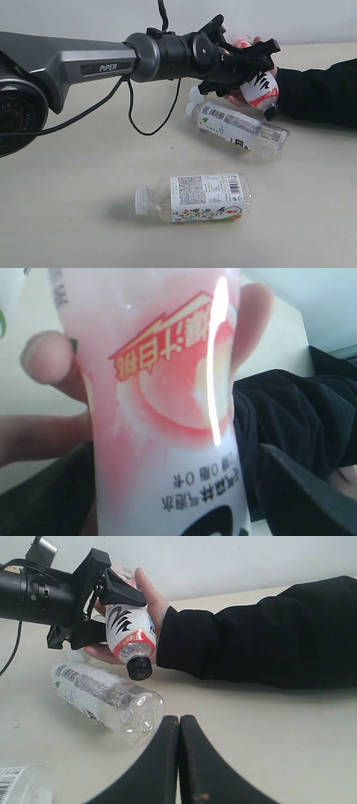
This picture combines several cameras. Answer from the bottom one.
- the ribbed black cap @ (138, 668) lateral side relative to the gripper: left
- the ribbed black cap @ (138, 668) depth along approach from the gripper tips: 157 mm
